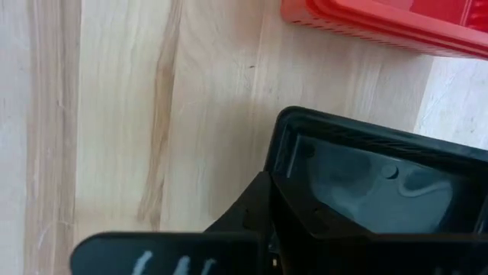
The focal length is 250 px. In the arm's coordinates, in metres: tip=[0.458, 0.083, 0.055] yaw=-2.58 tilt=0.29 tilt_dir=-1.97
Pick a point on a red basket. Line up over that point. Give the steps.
Red basket: at (435, 27)
Where the gripper would land: (242, 152)
Offset right in the image: about 0.061 m
Offset up in the image: about 0.063 m
Image right, in the arm's axes = (cos(yaw), sin(yaw)) = (cos(-2.58), sin(-2.58)) = (-0.846, -0.533)
Image up, in the arm's axes = (-sin(yaw), cos(yaw)) = (0.533, -0.846)
Move = offset right * image right + offset up * image up = 0.061 * (-0.846, -0.533) + 0.063 * (0.533, -0.846) = (-0.018, -0.086) m
Target = tip + move = (0.458, 0.083) + (-0.018, -0.086) = (0.440, -0.003) m
Length of the move = sqrt((-0.018)^2 + (-0.086)^2) = 0.088 m
Already lined up (within 0.02 m)? 0.088 >= 0.02, so no
